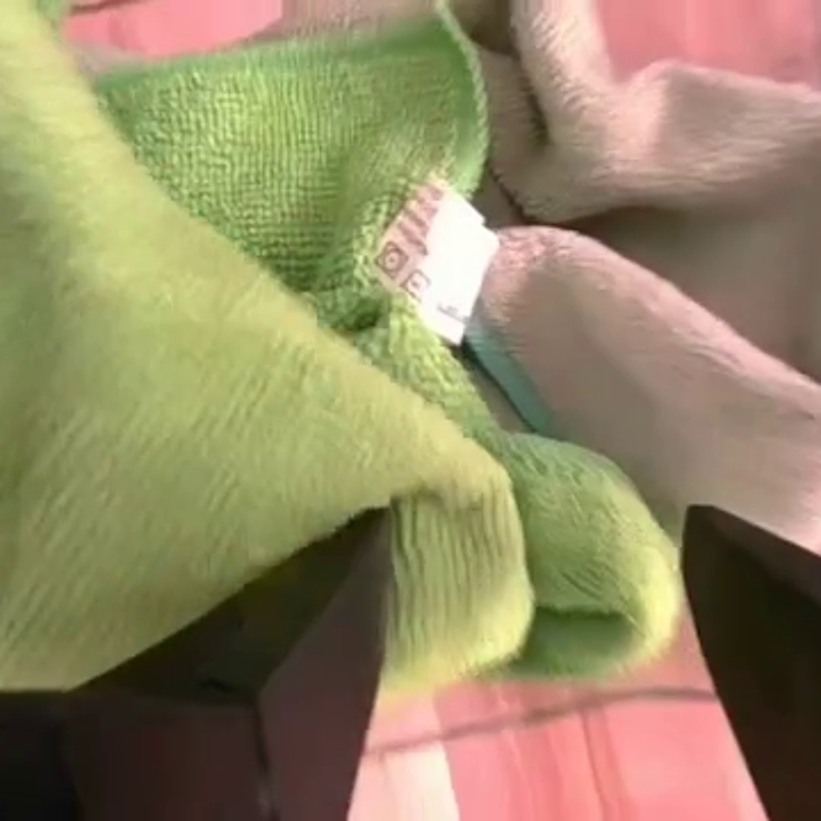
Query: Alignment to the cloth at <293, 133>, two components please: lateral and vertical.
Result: 4.5 cm left, then 5.6 cm up
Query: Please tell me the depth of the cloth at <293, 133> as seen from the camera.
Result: 13.7 cm
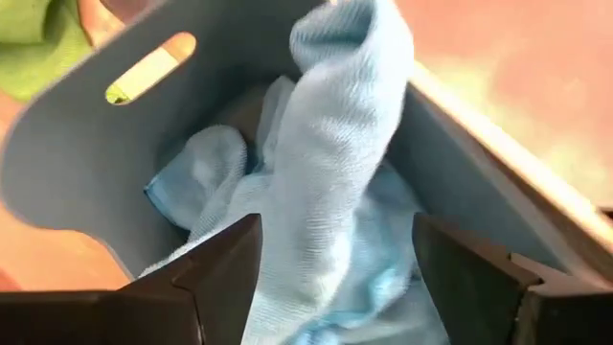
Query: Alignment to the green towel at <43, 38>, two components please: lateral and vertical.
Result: 24.0 cm left, then 7.0 cm up
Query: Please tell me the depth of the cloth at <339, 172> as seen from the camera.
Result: 12.3 cm
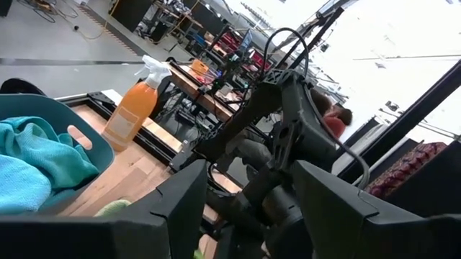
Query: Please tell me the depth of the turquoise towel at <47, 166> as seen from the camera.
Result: 32.7 cm
